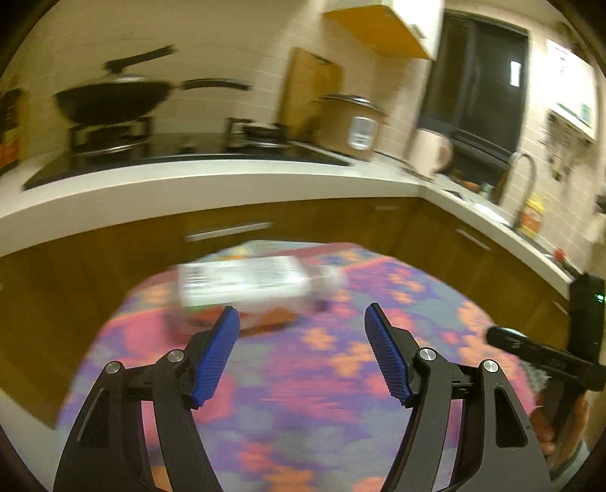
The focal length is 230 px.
### Does the gap between the lens and the bottle near (245,288) exceed 4 inches? Reply YES or NO.
YES.

### In the actual world, pixel (398,101) is how far from the bottle near (245,288)?
Approximately 52.6 inches.

### What's the camera's distance to pixel (398,101)?
Approximately 40.7 inches.

### Would you say pixel (255,101) sits under 70 inches away from the camera? Reply YES or NO.
YES.

